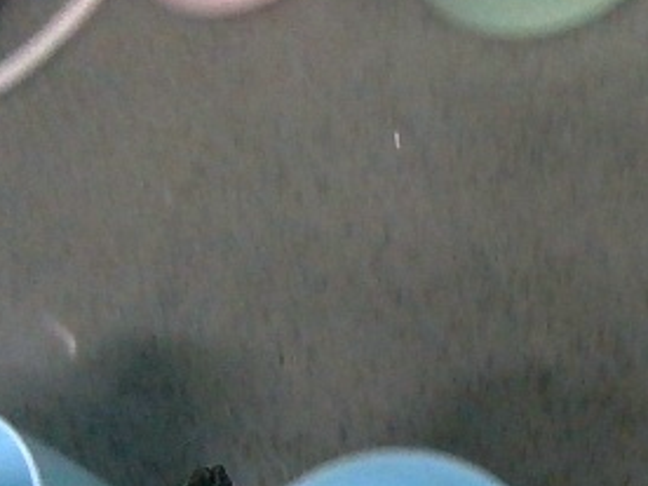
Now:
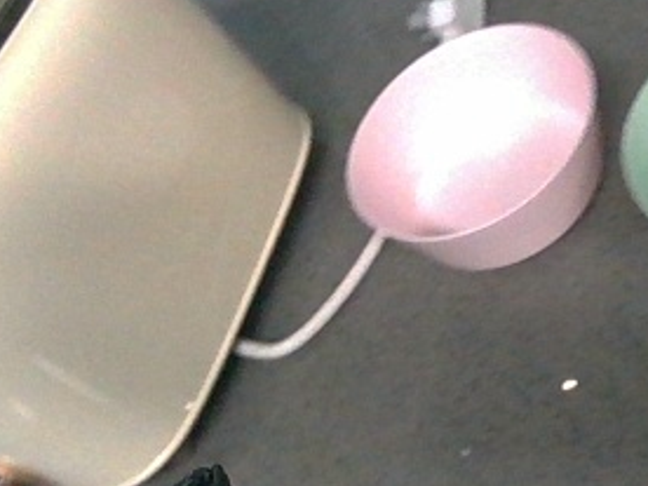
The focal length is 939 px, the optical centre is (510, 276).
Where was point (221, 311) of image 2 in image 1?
out of view
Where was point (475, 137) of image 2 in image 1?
out of view
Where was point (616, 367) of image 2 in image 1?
[333, 114]
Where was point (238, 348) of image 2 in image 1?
out of view
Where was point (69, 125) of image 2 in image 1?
out of view
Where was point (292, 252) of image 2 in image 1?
out of view
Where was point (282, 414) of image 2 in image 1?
out of view
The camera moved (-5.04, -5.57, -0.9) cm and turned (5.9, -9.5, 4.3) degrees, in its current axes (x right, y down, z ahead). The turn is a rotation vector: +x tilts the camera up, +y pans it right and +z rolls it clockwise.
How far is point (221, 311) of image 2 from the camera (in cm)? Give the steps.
Match in image 1: out of view, so can't triangulate
Depth by eye ≈ 42.9 cm
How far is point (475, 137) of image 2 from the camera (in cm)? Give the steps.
Match in image 1: out of view, so can't triangulate
Depth by eye ≈ 44.7 cm
